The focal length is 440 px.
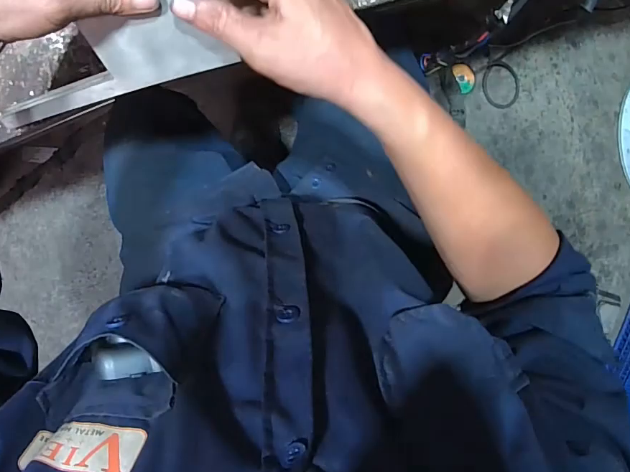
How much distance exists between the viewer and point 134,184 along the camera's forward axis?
0.56 metres

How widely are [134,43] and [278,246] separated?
193 mm

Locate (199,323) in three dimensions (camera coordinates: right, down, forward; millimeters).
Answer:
(-80, 63, 305)

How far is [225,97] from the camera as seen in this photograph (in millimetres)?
950

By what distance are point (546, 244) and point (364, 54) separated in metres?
0.20

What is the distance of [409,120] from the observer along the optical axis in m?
0.26

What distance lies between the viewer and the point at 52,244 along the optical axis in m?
1.05

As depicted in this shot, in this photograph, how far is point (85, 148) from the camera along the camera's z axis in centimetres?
100.4

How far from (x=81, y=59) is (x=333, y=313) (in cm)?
30.7

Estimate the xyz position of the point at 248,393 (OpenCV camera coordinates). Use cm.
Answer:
(-3.4, 9.3, 24.8)

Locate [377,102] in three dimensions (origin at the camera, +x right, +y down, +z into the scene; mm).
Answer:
(40, -77, 255)

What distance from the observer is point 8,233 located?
104.5cm

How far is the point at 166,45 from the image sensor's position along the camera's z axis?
0.883ft

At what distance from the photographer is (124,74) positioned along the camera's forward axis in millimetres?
286

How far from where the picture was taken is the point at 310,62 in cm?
23.6
